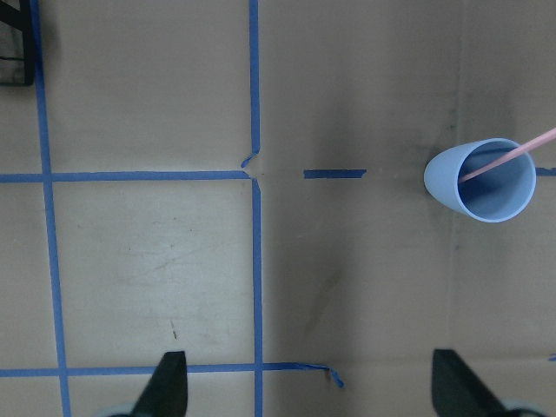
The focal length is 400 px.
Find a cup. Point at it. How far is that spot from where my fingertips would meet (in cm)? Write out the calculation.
Where the fingertips would meet: at (311, 354), depth ≈ 16.0 cm
Cup: at (493, 197), depth ≈ 43.0 cm
Forward = object depth − fingertip depth = 43.0 − 16.0 = 27.0 cm
Right of the fingertips ≈ 21.4 cm
Down from the fingertips ≈ -7.0 cm
Straight-line distance = √(forward² + right² + down²) = √(27.0² + 21.4² + (-7.0)²) = 35.2 cm
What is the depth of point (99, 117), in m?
0.456
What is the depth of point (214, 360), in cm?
49.9
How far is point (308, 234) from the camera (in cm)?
48.3
